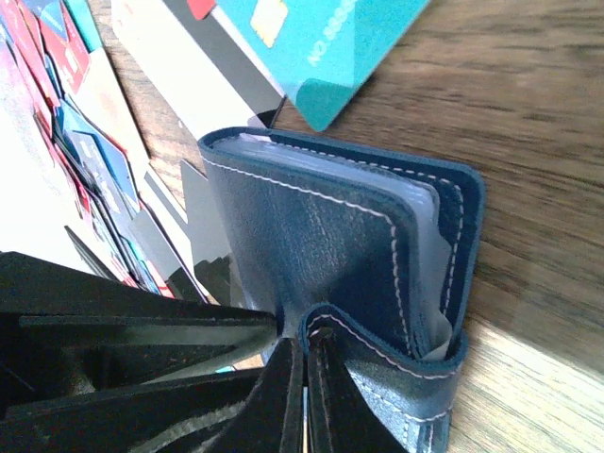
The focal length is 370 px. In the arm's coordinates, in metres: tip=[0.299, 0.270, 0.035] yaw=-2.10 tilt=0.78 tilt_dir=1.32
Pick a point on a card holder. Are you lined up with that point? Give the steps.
Card holder: at (353, 238)
Where the gripper would land if lowered straight down: (367, 303)
Offset right in the picture ≈ 0.006 m (as if seen from straight overhead; perspective puts the point's pixel left of the landing spot)
Offset up in the picture ≈ 0.039 m
Picture right, in the arm's axes = (cos(yaw), sin(yaw)) = (cos(-2.10), sin(-2.10)) = (-0.505, -0.863)
Picture up, in the arm's axes = (-sin(yaw), cos(yaw)) = (0.863, -0.505)
Move = offset right * picture right + offset up * picture up = 0.006 * (-0.505, -0.863) + 0.039 * (0.863, -0.505) = (0.031, -0.025) m
Target = tip + move = (0.299, 0.270) + (0.031, -0.025) = (0.330, 0.245) m
Distance to move = sqrt(0.031^2 + (-0.025)^2) = 0.040 m
Lined up (within 0.02 m)? 0.040 >= 0.02, so no
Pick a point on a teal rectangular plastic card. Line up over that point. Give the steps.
Teal rectangular plastic card: at (322, 47)
Where the gripper would land if lowered straight down: (367, 303)
Offset right in the picture ≈ -0.018 m
Offset up in the picture ≈ 0.068 m
Picture right, in the arm's axes = (cos(yaw), sin(yaw)) = (cos(-2.10), sin(-2.10)) = (-0.505, -0.863)
Picture up, in the arm's axes = (-sin(yaw), cos(yaw)) = (0.863, -0.505)
Move = offset right * picture right + offset up * picture up = -0.018 * (-0.505, -0.863) + 0.068 * (0.863, -0.505) = (0.068, -0.019) m
Target = tip + move = (0.299, 0.270) + (0.068, -0.019) = (0.367, 0.251) m
Distance to move = sqrt(0.068^2 + (-0.019)^2) = 0.071 m
Lined up before the move (within 0.02 m)? 0.071 >= 0.02, so no
